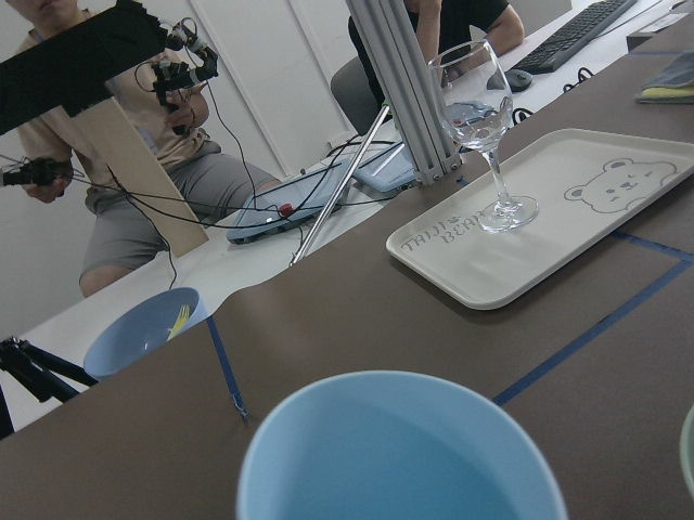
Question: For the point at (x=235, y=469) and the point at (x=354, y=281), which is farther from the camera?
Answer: The point at (x=354, y=281) is the more distant one.

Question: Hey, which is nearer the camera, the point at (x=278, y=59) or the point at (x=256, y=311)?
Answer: The point at (x=256, y=311) is closer.

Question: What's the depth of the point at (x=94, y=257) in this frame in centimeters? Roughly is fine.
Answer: That's 137 centimeters.

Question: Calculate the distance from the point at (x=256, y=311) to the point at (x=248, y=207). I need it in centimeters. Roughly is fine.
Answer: That's roughly 63 centimeters.

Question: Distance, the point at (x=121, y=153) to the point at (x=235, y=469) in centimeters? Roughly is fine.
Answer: They're about 91 centimeters apart.

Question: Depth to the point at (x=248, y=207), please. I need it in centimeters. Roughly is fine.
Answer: Its depth is about 124 centimeters.

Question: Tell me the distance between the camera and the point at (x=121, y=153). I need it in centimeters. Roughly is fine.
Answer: Maybe 114 centimeters.

